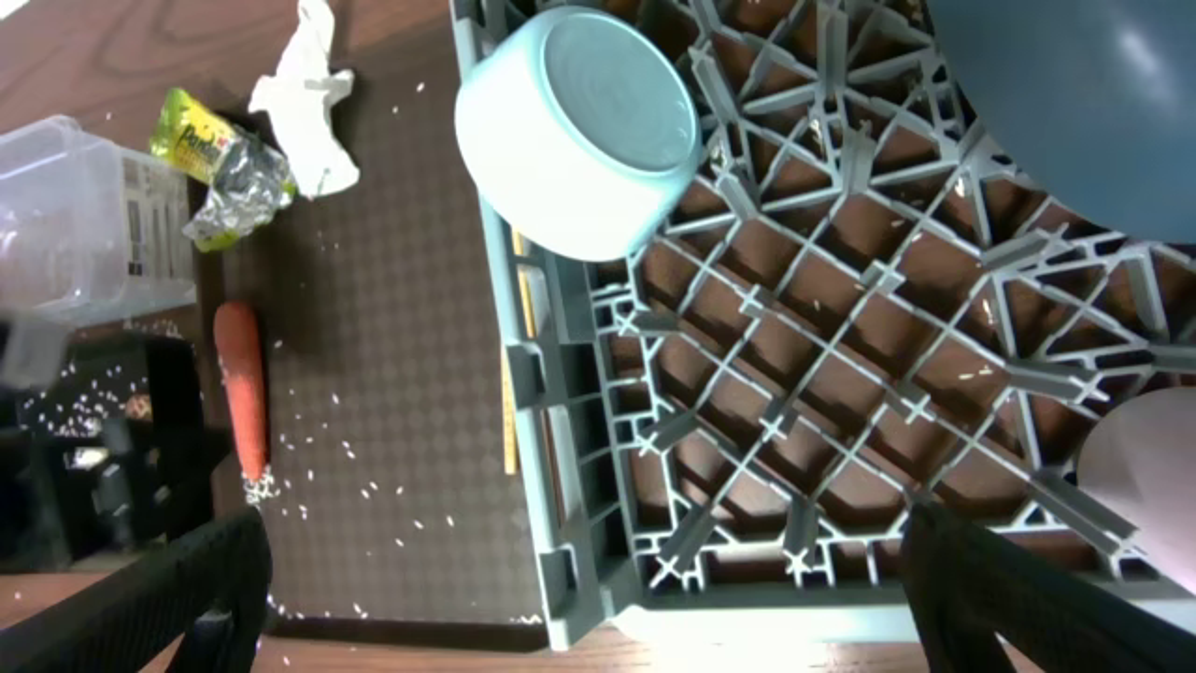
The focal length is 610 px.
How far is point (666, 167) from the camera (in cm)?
26.4
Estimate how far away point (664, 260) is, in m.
0.346
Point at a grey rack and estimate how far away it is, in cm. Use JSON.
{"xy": [625, 567], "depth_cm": 33.2}
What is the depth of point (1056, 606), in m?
0.064
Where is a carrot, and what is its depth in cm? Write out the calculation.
Pixel: (238, 344)
Opposite edges: (230, 302), (263, 474)
Size in the image = √((263 - 230)² + (474 - 302)²) = 175 px
True size ≈ 13.3 cm
Depth = focal length · true size / size in the image = 610 · 13.3 / 175 = 46.4 cm
